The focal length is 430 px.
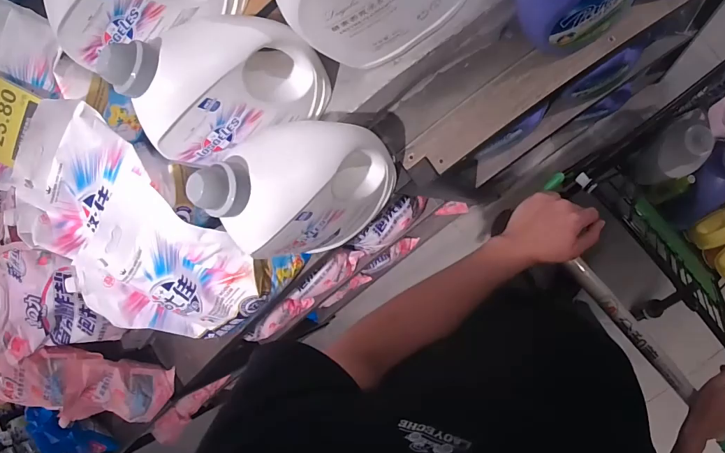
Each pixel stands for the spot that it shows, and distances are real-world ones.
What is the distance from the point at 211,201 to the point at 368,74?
310 millimetres

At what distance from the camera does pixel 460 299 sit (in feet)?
1.542

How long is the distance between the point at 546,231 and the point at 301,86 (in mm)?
384

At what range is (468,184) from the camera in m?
0.998

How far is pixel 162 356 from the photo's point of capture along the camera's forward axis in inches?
38.01

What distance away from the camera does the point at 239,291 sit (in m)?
0.656

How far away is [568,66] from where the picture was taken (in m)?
0.592

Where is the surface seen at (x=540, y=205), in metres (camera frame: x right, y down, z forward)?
(0.223, -0.028, 0.508)

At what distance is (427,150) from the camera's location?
68.1 cm

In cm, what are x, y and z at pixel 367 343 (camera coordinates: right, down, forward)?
(0.2, 11.7, 42.2)

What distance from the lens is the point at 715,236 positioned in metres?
0.684

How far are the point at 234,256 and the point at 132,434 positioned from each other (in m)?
0.892

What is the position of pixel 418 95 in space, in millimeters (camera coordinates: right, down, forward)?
(86, -219, 691)

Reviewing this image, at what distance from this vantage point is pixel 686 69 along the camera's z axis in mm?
1078

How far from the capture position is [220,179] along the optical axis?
17.38 inches
